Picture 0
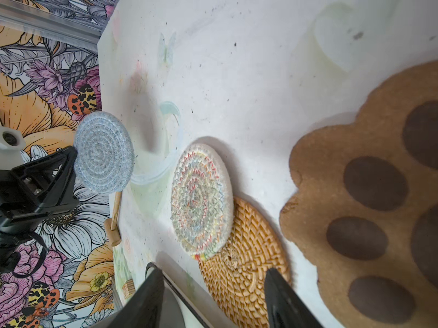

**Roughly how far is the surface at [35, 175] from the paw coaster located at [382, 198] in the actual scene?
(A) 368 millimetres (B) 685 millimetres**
A

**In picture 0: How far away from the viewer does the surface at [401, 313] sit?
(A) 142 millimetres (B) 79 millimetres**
B

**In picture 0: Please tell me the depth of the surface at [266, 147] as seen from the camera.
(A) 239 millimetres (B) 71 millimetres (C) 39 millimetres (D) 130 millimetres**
D

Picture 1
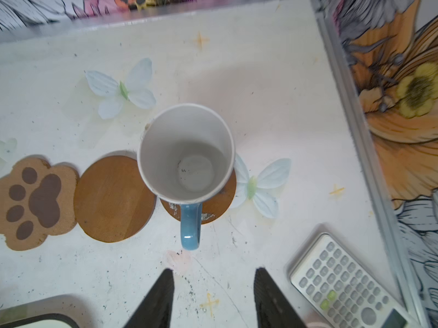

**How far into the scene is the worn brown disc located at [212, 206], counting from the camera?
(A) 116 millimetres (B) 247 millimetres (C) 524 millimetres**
B

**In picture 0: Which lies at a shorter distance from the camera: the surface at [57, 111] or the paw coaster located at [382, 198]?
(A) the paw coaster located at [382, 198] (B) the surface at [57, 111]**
A

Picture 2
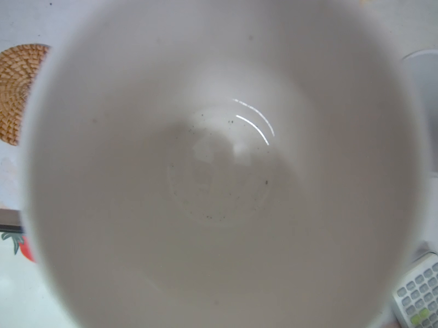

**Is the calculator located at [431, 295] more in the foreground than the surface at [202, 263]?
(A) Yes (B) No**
B

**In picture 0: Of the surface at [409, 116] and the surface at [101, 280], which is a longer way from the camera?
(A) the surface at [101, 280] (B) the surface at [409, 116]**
A

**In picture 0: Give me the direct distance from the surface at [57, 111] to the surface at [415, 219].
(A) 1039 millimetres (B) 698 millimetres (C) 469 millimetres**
B

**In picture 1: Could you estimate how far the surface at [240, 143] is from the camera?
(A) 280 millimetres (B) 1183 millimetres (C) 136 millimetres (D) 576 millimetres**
A

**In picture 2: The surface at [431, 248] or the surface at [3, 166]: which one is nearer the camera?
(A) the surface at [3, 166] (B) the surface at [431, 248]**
A

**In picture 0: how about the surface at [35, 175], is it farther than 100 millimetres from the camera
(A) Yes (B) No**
A

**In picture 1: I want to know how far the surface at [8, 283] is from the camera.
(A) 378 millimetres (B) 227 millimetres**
B

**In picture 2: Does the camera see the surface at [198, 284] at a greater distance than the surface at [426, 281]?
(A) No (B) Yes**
A

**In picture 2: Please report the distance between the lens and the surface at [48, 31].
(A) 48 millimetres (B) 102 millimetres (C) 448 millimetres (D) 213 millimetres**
D

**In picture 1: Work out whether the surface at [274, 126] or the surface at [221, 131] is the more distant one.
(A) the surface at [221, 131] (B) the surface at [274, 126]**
B

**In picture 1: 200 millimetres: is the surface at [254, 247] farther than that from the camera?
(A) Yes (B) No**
A

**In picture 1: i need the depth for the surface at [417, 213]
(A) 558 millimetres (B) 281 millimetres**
B

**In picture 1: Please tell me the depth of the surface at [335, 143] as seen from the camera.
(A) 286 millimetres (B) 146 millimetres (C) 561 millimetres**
A

